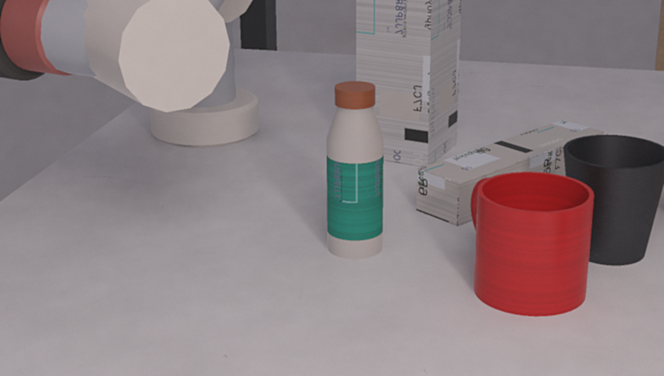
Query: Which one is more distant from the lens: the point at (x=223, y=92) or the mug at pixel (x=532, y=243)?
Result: It would be the point at (x=223, y=92).
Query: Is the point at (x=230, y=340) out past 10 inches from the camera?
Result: Yes
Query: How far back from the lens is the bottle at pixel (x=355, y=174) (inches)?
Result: The bottle at pixel (x=355, y=174) sits about 33.2 inches away.
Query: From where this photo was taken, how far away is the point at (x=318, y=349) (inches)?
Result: The depth is 29.1 inches.
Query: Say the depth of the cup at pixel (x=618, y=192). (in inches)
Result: That's 32.4 inches.
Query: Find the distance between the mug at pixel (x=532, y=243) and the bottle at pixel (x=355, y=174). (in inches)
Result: My estimate is 5.9 inches.
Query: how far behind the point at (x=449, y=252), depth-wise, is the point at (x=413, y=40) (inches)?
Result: Close to 5.5 inches.
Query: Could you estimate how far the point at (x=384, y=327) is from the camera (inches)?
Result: That's 30.1 inches.
